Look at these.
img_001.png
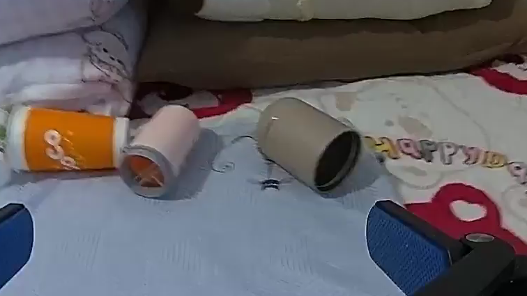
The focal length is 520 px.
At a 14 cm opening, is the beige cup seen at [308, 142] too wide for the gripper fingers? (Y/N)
N.

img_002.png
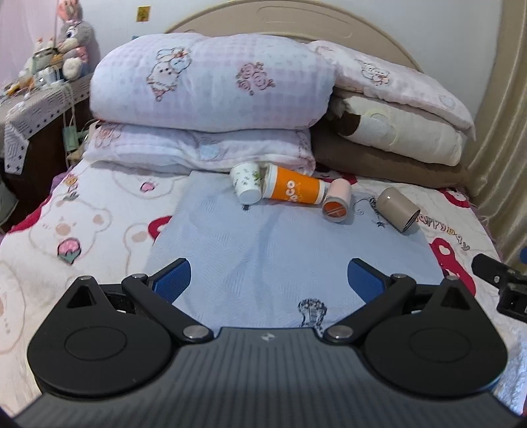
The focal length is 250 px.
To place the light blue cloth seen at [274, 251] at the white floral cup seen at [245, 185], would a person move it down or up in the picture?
Up.

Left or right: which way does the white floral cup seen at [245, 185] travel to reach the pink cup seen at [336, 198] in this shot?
Right.

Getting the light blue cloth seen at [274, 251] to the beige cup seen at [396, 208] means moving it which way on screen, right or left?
Right.

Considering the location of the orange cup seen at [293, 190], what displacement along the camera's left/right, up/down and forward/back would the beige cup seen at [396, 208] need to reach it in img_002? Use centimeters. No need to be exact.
25 cm left, then 4 cm up, then 1 cm forward.

